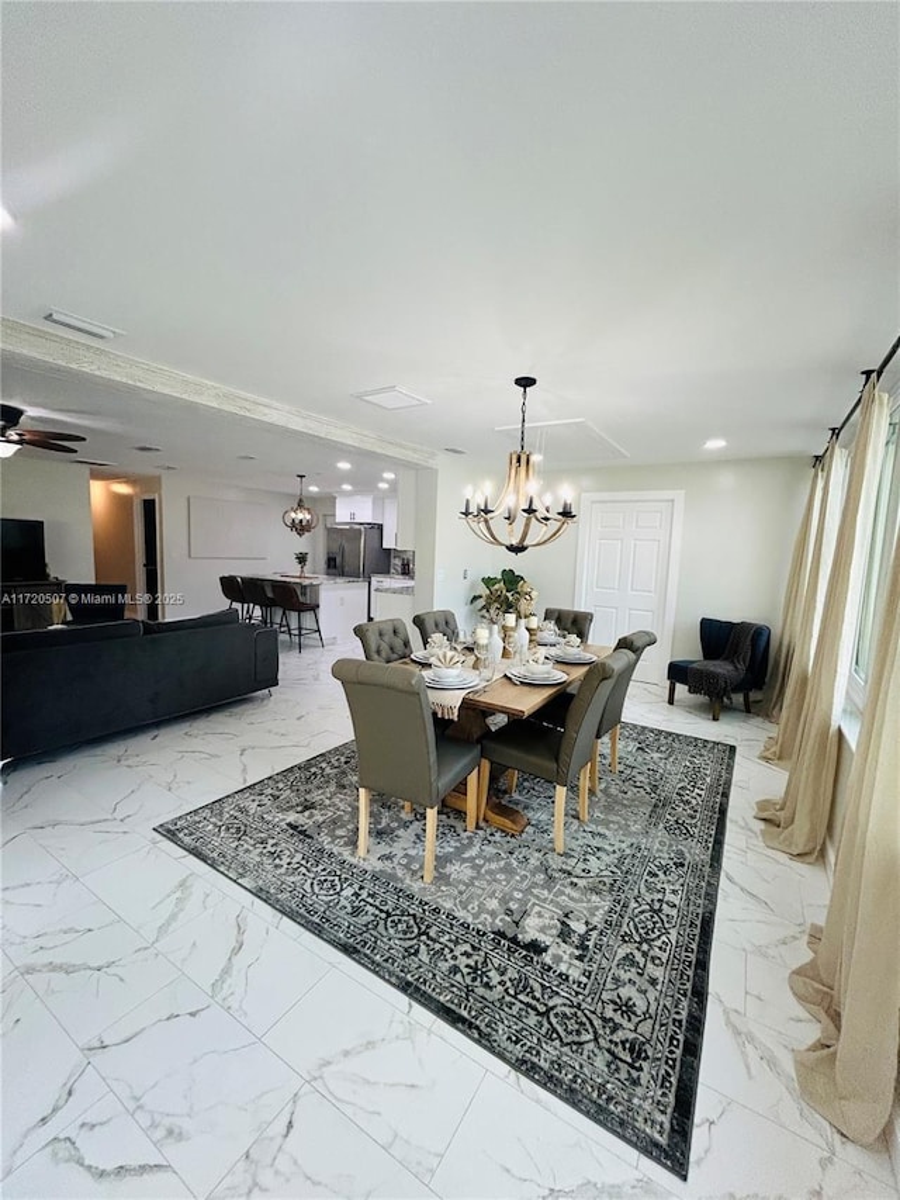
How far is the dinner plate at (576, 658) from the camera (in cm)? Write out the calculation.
Opposite edges: (548, 653), (597, 659)
Physical size ≈ 34.2 cm
Size in the image = sqrt((597 - 548)^2 + (659 - 653)^2) = 49 px
Focal length ≈ 490 px
Depth = focal length * physical size / size in the image = 490 * 34.2 / 49 = 342.0 cm
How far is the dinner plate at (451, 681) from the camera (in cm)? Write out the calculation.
Opposite edges: (424, 680), (479, 681)
Physical size ≈ 29.9 cm
Size in the image = sqrt((479 - 424)^2 + (681 - 680)^2) = 55 px
Depth = focal length * physical size / size in the image = 490 * 29.9 / 55 = 266.4 cm
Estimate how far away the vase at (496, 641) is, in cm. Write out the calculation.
Opposite edges: (495, 624), (495, 664)
Physical size ≈ 25.8 cm
Size in the image = 664 - 624 = 40 px
Depth = focal length * physical size / size in the image = 490 * 25.8 / 40 = 316.1 cm
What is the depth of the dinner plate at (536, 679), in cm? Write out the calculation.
Opposite edges: (505, 677), (567, 677)
Physical size ≈ 35.9 cm
Size in the image = 567 - 505 = 62 px
Depth = focal length * physical size / size in the image = 490 * 35.9 / 62 = 283.7 cm
